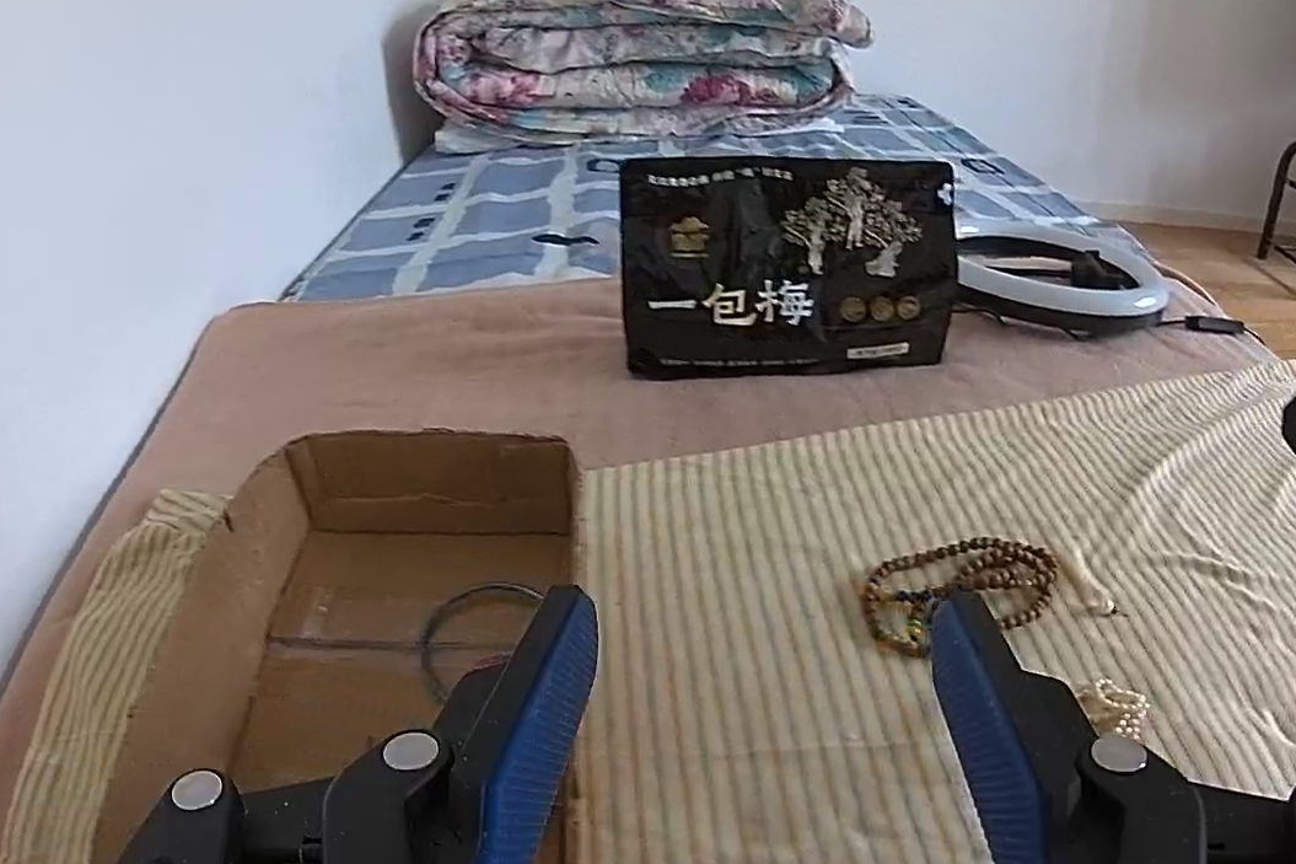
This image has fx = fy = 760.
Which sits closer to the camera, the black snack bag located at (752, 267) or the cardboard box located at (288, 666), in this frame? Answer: The cardboard box is the nearer one.
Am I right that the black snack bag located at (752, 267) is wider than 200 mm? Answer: No.
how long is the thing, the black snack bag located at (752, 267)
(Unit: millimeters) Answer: 233 mm or so.
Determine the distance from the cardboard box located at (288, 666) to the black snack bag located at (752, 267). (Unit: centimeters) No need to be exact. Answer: It comes to 37 cm.
